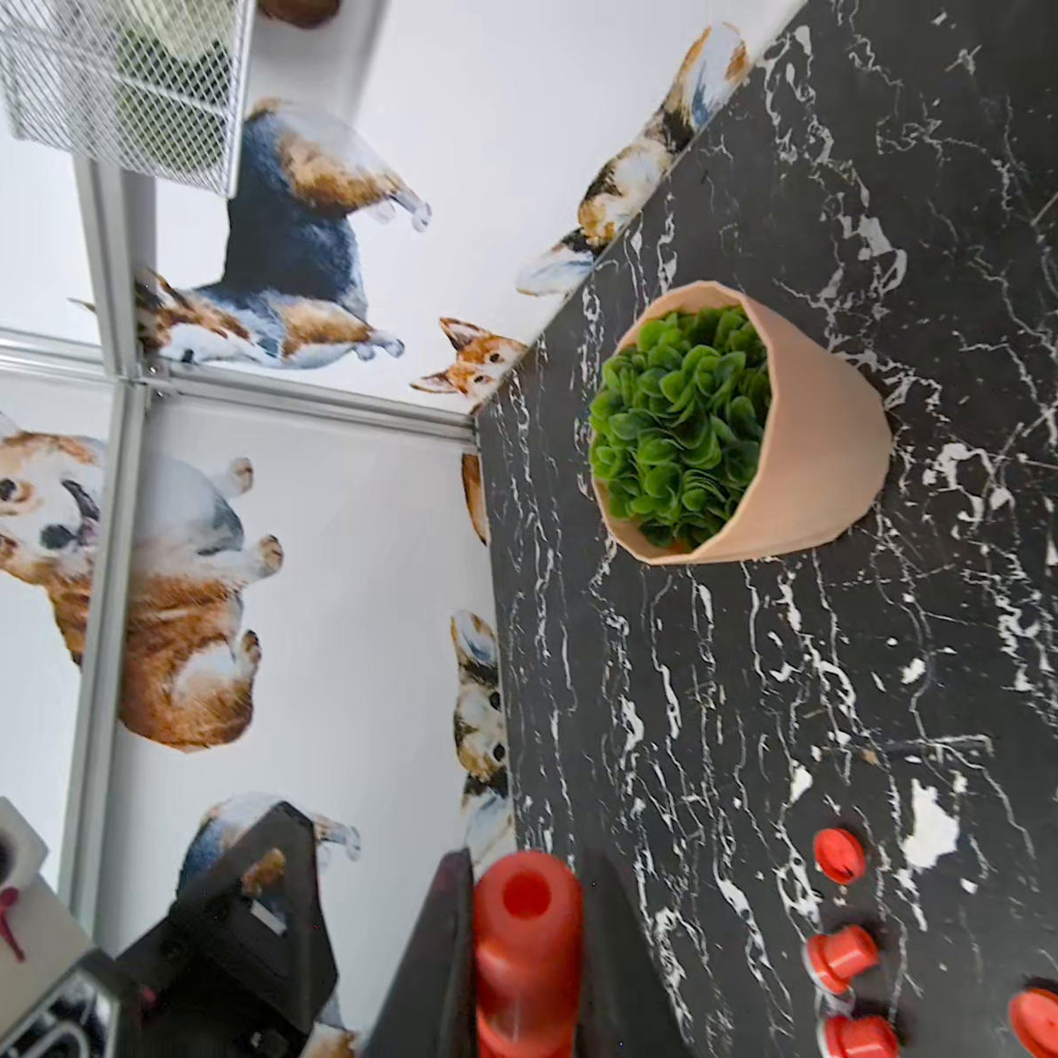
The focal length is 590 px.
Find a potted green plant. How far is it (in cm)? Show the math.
Location: (740, 431)
Opposite edges: (605, 364), (843, 531)
Size in pixels = sqrt((843 - 605)**2 + (531 - 364)**2) = 291 px
Real size ~ 15.8 cm
Distance = focal length * real size / size in pixels = 590 * 15.8 / 291 = 32.0 cm
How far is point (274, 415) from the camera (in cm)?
72.8
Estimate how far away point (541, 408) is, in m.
0.672
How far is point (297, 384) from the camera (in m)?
0.733
